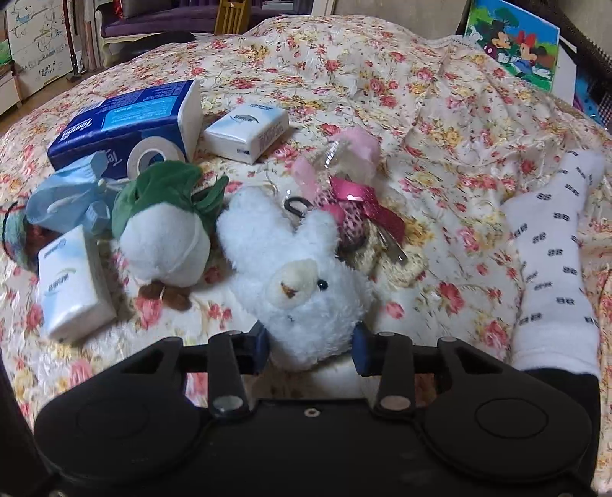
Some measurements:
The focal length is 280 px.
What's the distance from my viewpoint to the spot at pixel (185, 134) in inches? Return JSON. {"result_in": 8.2}
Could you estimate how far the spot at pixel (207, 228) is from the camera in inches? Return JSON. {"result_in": 6.2}
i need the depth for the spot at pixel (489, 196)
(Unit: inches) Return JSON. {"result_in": 10.1}
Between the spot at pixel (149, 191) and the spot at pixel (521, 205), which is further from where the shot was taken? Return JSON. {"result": "spot at pixel (521, 205)"}
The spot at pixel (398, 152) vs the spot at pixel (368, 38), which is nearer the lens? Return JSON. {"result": "spot at pixel (398, 152)"}
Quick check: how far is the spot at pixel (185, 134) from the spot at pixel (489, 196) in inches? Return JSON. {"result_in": 11.8}
